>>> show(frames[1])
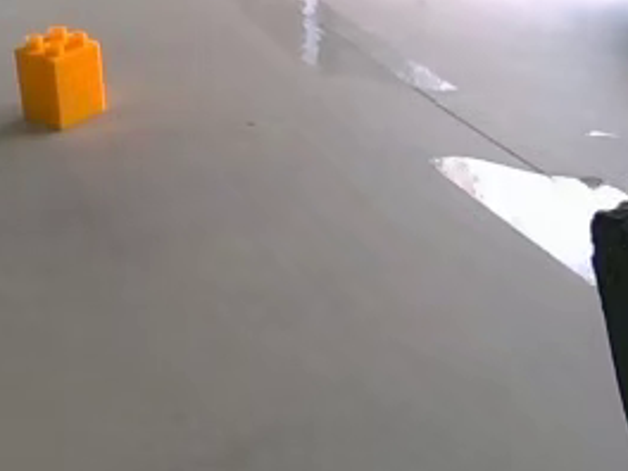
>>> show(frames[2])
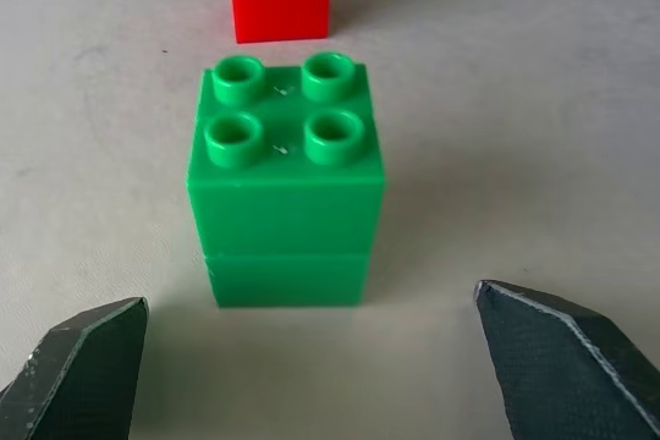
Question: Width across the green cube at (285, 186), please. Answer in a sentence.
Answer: For the green cube at (285, 186), the width is 1.2 inches.

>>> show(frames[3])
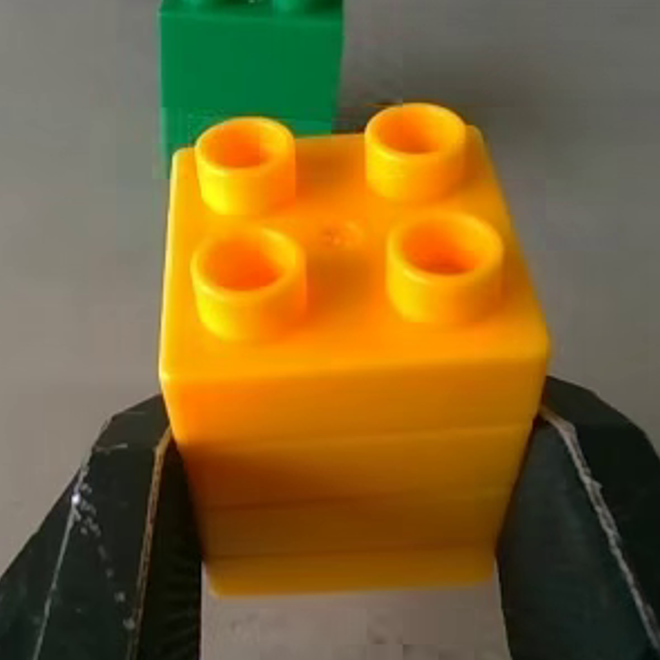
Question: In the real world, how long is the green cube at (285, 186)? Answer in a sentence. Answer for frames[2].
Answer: Measured end to end, the green cube at (285, 186) is approximately 1.8 inches.

